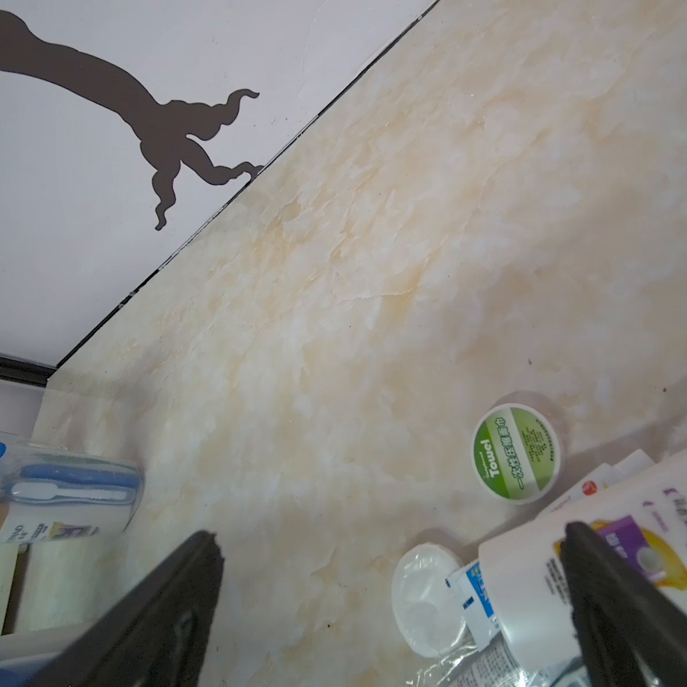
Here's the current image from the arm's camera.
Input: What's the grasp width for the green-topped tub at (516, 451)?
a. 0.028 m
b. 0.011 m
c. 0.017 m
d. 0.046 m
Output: d. 0.046 m
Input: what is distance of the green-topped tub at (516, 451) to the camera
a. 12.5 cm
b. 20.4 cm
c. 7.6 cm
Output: b. 20.4 cm
